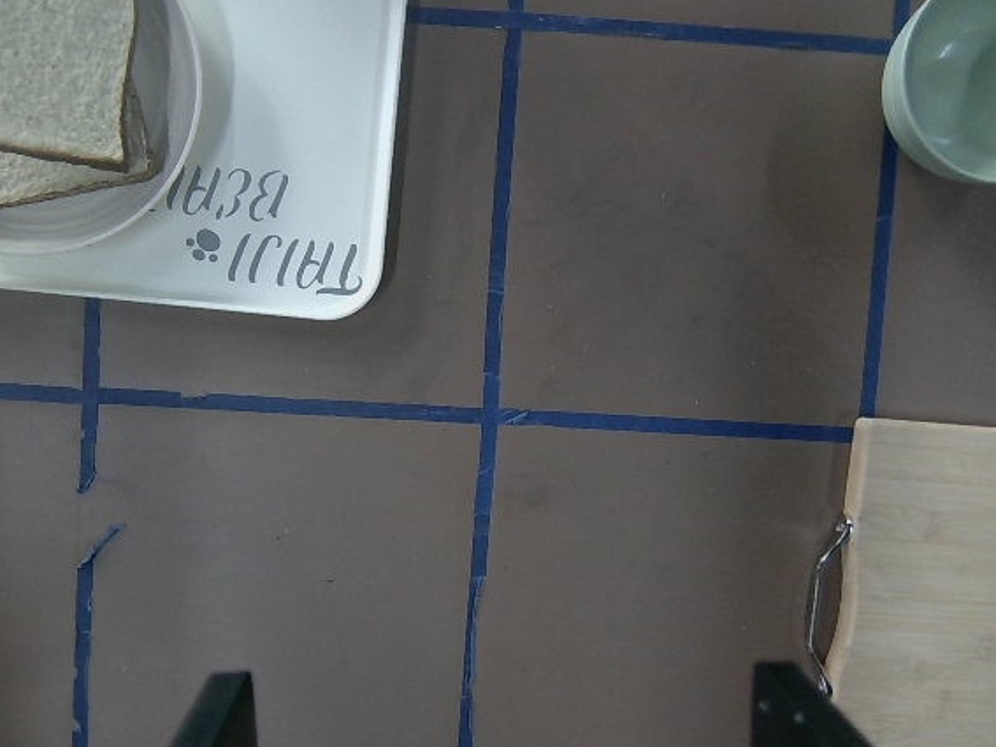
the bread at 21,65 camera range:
44.0 cm
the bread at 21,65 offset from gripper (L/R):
23.7 cm left
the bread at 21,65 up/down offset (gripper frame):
20.1 cm up
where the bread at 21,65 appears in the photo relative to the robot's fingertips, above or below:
above
